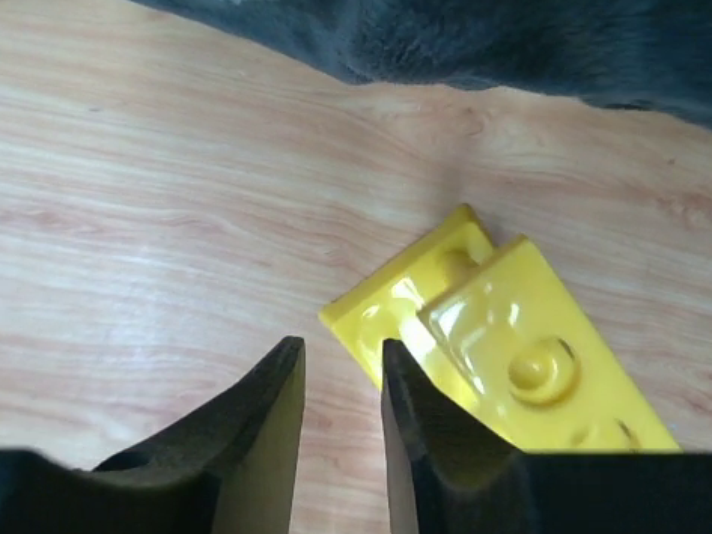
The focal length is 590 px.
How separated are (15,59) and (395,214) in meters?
0.166

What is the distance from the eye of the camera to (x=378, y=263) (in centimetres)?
25.1

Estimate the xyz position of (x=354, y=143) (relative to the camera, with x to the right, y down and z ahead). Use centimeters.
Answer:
(0.0, -5.1, 24.3)

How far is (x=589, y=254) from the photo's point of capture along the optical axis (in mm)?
251

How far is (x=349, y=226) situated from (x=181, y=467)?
0.183 meters

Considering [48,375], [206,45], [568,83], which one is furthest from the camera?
[48,375]

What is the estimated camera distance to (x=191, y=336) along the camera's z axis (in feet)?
0.840

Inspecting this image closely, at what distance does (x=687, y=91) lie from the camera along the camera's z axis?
9.1cm

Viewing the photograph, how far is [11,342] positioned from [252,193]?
12.5 centimetres

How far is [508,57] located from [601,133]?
161 millimetres

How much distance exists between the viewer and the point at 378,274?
0.248 metres

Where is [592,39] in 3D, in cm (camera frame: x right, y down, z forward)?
(3.6, -3.5, 9.0)

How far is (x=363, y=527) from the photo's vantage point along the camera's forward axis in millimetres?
271

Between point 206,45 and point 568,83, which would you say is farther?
point 206,45

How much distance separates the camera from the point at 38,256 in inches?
9.84

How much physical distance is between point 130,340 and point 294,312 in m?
0.073

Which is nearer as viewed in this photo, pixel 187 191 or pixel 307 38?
pixel 307 38

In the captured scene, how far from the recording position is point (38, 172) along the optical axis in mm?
244

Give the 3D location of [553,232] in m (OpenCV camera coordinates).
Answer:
(0.085, -0.015, 0.249)

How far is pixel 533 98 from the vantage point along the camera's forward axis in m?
0.240

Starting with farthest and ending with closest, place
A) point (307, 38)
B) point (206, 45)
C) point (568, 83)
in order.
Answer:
point (206, 45)
point (307, 38)
point (568, 83)
